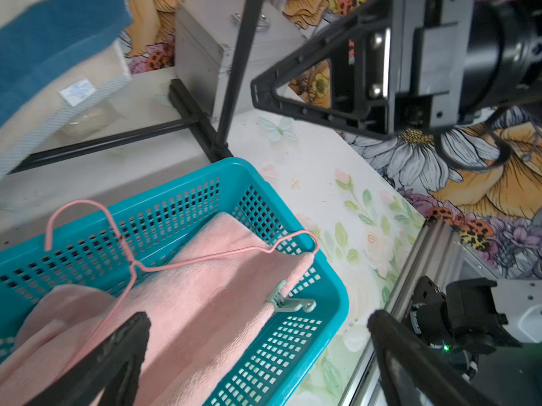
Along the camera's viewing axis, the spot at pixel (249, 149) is 52.1 cm out.
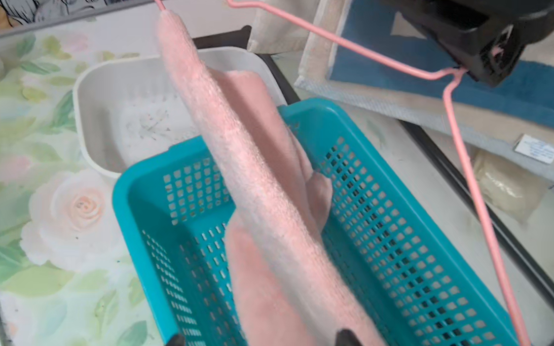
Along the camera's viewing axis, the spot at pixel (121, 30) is 50.8 cm out.
